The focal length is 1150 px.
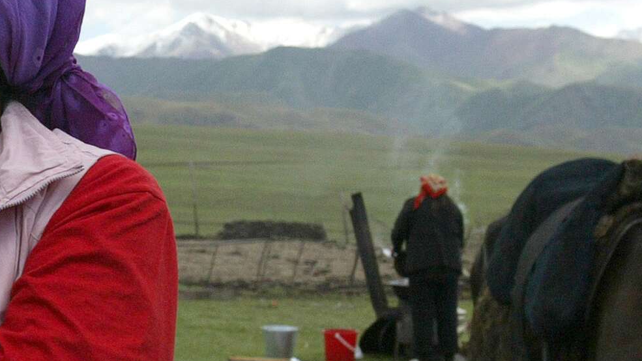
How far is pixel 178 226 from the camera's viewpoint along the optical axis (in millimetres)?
28268

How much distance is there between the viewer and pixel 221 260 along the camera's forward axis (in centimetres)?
1946

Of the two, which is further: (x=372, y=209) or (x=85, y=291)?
(x=372, y=209)

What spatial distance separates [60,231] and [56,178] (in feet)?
0.24

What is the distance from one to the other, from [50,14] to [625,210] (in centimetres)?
358

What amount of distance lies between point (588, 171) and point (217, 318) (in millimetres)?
9877

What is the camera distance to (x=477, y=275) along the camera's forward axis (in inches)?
298

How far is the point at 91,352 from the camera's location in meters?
1.38

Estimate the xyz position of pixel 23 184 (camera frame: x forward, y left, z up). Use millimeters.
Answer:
(1459, 385, -6)

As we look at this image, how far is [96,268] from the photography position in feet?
4.67

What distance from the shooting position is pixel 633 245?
468 centimetres

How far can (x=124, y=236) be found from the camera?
1.46m

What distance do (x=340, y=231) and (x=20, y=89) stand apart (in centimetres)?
3147

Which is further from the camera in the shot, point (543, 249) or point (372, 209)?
point (372, 209)

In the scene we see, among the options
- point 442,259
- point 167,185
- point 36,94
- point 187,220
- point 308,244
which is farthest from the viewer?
point 167,185

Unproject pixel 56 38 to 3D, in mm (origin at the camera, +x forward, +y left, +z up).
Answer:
(1683, 394, 212)

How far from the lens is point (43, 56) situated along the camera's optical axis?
5.53 feet

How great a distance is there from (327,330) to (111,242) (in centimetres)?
1160

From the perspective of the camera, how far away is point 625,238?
4.73 meters

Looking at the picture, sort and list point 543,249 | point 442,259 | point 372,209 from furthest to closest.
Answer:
point 372,209, point 442,259, point 543,249

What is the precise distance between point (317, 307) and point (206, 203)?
24691 mm

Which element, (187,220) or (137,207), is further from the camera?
(187,220)

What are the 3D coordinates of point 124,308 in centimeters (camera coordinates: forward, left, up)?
(143, 25, -16)
